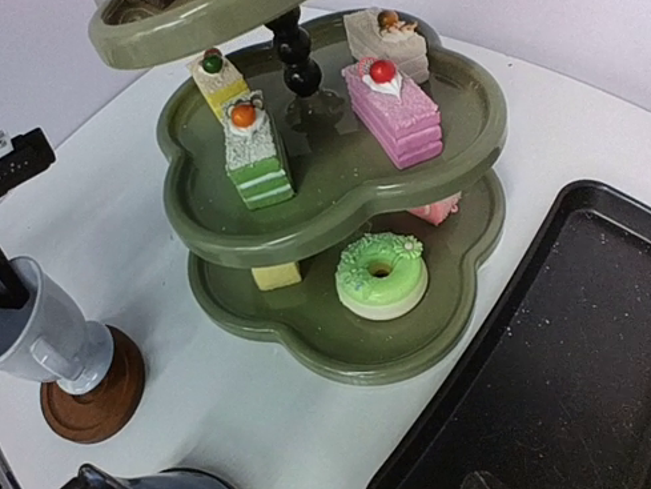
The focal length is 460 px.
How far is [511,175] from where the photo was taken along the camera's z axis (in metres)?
0.407

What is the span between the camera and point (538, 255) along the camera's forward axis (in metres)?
0.337

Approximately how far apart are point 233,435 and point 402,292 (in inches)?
6.33

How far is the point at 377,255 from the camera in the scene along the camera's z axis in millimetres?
344

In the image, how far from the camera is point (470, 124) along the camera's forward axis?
9.94 inches

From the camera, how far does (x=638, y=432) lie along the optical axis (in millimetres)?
255

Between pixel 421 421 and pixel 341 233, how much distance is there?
0.453ft

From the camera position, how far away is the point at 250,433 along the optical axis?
0.309m

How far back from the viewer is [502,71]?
50.0cm

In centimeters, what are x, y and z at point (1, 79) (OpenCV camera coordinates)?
(-42.6, -23.2, 48.0)

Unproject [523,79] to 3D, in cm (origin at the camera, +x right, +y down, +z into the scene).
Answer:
(23.6, -19.6, 48.7)

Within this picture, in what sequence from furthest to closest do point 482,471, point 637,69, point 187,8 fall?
point 637,69
point 482,471
point 187,8

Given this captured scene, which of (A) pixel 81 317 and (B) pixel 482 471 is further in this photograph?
(A) pixel 81 317

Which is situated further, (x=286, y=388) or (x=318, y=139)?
(x=286, y=388)

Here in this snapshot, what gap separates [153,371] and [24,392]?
150 mm

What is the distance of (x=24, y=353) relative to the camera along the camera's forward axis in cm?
25.0

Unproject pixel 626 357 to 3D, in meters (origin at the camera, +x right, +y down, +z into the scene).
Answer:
(0.230, 0.080, 0.289)

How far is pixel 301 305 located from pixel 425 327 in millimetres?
98

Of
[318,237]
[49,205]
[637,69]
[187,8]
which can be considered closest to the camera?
[187,8]

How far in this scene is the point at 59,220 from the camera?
488 mm

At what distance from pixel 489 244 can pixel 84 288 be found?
0.383 meters

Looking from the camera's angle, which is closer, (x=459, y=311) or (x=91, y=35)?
(x=91, y=35)

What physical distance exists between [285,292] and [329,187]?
14.1 centimetres
